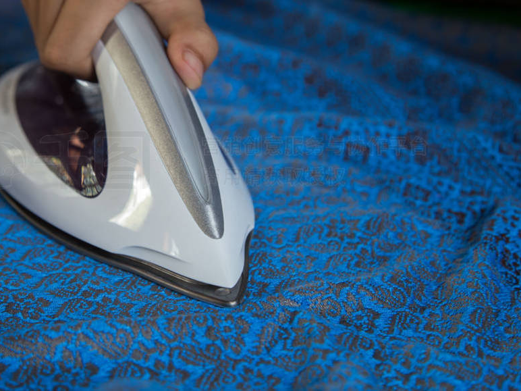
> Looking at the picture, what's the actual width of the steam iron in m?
0.129
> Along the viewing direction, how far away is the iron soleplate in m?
0.503
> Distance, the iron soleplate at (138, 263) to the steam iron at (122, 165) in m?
0.064
